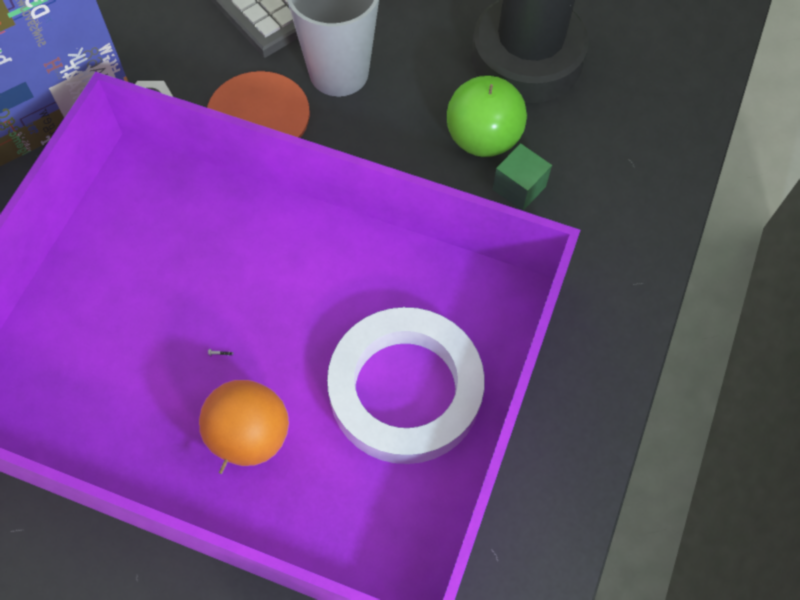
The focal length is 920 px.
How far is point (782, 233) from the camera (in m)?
1.438
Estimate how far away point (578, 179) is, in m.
0.779
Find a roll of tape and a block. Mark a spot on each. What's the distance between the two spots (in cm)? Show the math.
Roll of tape: pixel (408, 332), depth ≈ 68.9 cm
Block: pixel (521, 177), depth ≈ 74.1 cm
Gap in the image plane ≈ 15.4 cm
Depth gap = 74.1 - 68.9 = 5.2 cm
Distance = sqrt(gap in the image plane^2 + depth gap^2) = sqrt(15.4^2 + 5.2^2) = 16.3 cm
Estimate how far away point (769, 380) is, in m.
1.202
